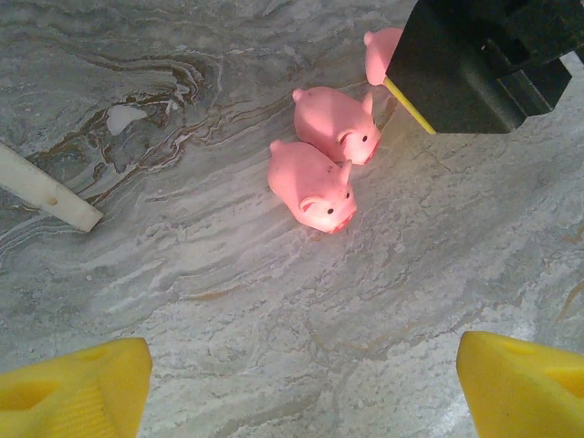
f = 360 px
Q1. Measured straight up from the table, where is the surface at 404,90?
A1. 4.5 cm.

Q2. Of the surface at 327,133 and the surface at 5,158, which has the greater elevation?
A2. The surface at 5,158.

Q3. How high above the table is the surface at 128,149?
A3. 0.0 cm.

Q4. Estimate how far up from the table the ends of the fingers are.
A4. 7.2 cm.

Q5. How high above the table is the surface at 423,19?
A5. 7.7 cm.

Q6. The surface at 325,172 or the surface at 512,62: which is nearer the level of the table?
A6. The surface at 325,172.

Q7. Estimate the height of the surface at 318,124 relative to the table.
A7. 2.2 cm.

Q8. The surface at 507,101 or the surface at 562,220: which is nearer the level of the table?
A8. The surface at 562,220.

